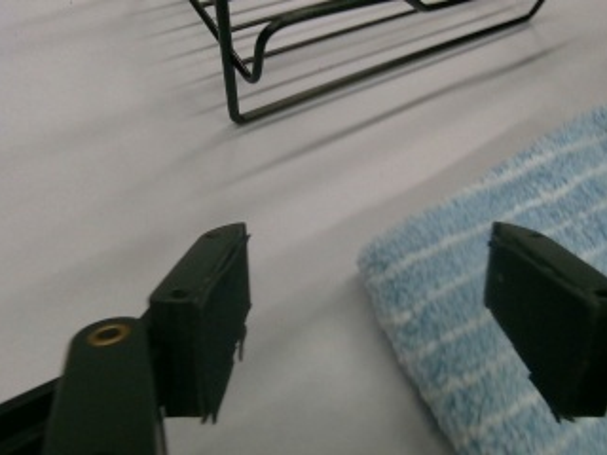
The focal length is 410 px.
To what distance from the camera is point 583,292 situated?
68mm

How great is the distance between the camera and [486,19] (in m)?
0.239

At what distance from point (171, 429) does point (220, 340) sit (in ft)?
0.218

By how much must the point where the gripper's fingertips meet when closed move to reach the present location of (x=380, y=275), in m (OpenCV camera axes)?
(0.012, 0.010, 0.034)

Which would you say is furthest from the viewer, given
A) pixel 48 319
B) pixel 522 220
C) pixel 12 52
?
pixel 12 52

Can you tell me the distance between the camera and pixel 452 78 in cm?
21.1

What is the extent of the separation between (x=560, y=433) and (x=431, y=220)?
79 millimetres

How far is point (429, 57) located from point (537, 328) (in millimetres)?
178

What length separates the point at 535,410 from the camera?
0.120 meters

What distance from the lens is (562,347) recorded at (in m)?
0.073

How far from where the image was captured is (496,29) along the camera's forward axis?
23.5cm

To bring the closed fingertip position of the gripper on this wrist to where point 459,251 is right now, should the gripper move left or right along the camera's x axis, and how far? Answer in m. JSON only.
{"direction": "right", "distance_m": 0.043}

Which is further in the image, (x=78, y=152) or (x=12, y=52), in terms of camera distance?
(x=12, y=52)

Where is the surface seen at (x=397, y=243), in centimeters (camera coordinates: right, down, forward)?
(3.5, 0.6, 15.2)

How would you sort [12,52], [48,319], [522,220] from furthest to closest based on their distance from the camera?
[12,52]
[522,220]
[48,319]

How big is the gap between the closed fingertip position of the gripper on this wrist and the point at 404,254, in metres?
0.042

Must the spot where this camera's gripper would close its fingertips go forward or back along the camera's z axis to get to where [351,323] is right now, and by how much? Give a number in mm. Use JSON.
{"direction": "forward", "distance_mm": 33}

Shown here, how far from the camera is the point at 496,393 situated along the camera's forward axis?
12.9 centimetres

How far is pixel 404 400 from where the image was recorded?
13.5cm

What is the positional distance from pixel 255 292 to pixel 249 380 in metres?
0.029

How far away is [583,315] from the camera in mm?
67

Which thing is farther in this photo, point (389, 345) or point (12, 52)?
point (12, 52)

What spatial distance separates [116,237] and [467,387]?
13.2 cm

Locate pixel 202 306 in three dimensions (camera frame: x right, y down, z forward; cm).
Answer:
(-1.6, 1.3, 6.7)

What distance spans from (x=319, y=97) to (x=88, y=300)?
0.424 ft

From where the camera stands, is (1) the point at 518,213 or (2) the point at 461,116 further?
(2) the point at 461,116

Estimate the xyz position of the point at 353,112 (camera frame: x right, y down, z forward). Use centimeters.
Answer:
(2.4, -5.4, 19.3)
